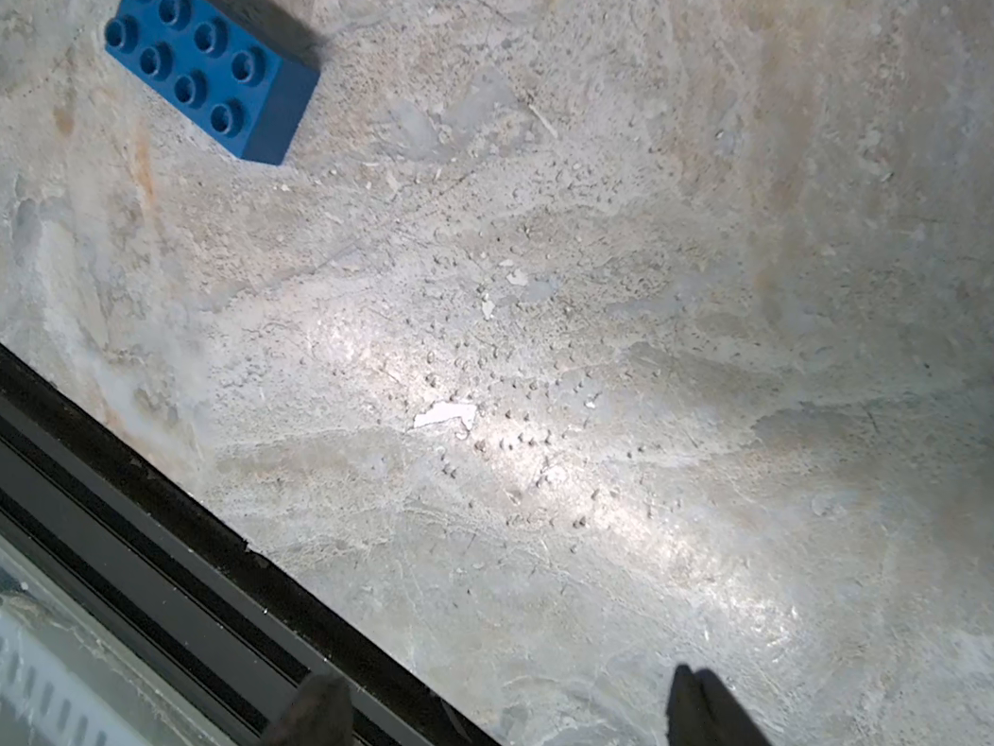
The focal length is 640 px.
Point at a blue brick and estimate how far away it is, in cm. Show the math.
Pixel: (212, 69)
Endpoints: (118, 6), (296, 127)
Apparent size = sqrt((296 - 118)^2 + (127 - 6)^2) = 215 px
True size ≈ 6.5 cm
Distance from the camera = focal length * true size / apparent size = 640 * 6.5 / 215 = 19.3 cm
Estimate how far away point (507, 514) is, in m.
0.200
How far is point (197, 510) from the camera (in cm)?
24.5
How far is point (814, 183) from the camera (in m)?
0.159
